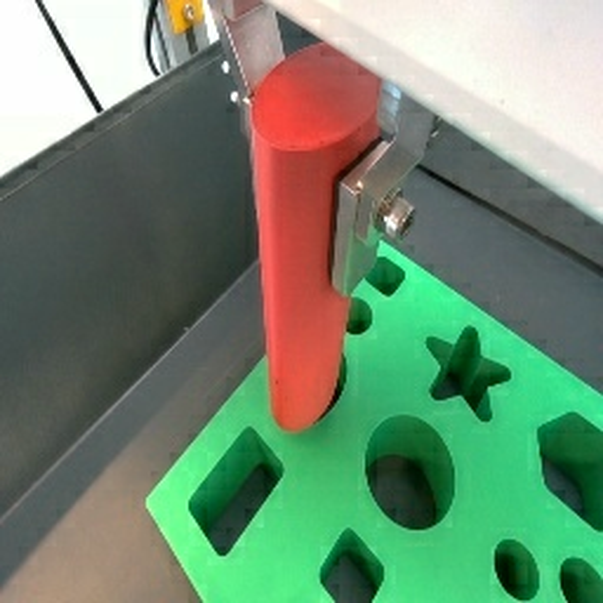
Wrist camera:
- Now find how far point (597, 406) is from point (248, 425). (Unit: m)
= 0.222
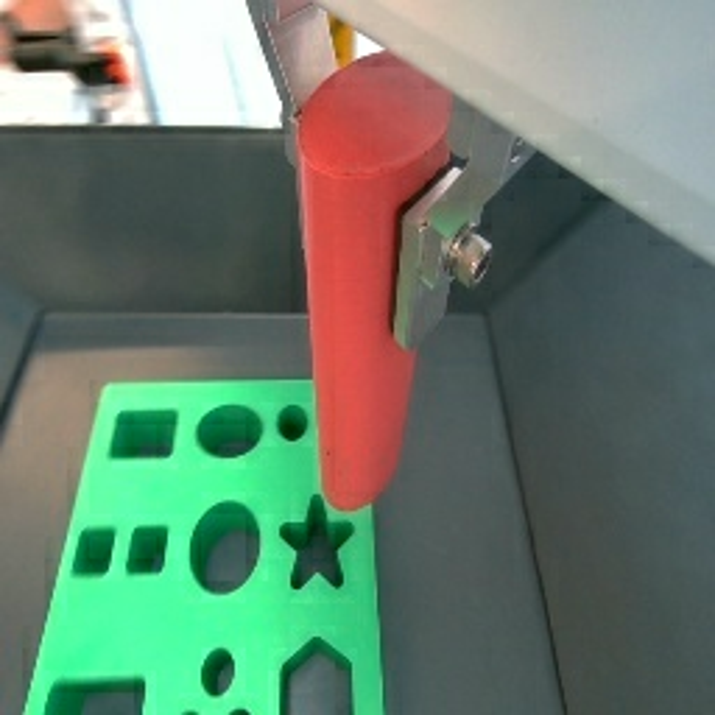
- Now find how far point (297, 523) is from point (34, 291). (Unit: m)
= 0.348
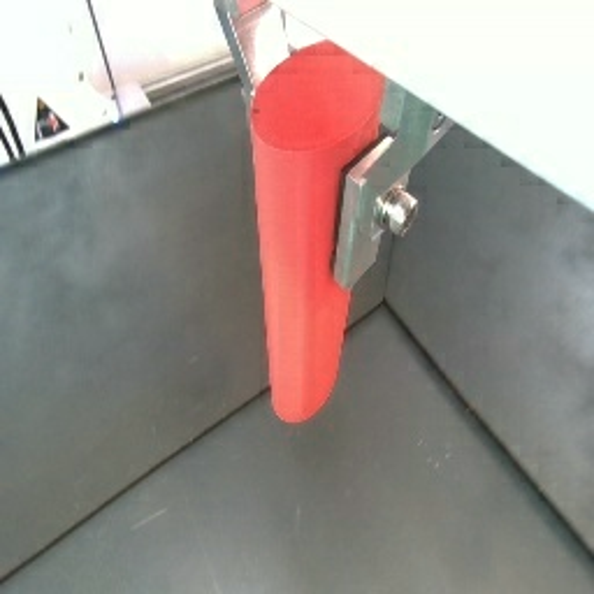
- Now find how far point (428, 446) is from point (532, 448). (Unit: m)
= 0.084
